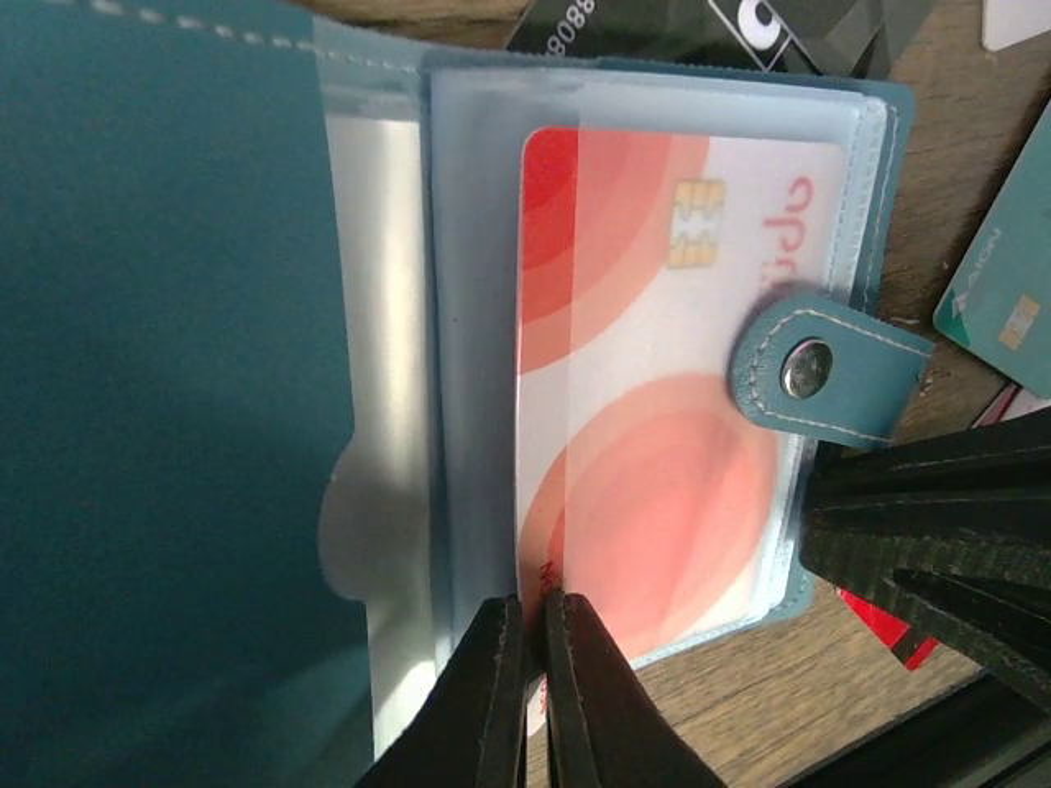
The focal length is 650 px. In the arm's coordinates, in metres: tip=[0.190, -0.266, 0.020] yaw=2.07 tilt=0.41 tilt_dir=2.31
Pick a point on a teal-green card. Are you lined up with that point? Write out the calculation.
Teal-green card: at (994, 311)
Spot straight below the gripper: (536, 634)
Error right in the image ≈ 0.111 m
Error up in the image ≈ 0.036 m
Image right, in the arm's axes = (cos(yaw), sin(yaw)) = (cos(2.07), sin(2.07)) = (-0.479, 0.878)
Image up, in the arm's axes = (-sin(yaw), cos(yaw)) = (-0.878, -0.479)
Move = error right · image right + error up · image up = 0.111 · (-0.479, 0.878) + 0.036 · (-0.878, -0.479) = (-0.085, 0.080) m
New position = tip + move = (0.190, -0.266) + (-0.085, 0.080) = (0.105, -0.186) m
Distance to move = √((-0.085)² + 0.080²) = 0.117 m
Lined up (within 0.02 m)? 0.117 ≥ 0.02, so no
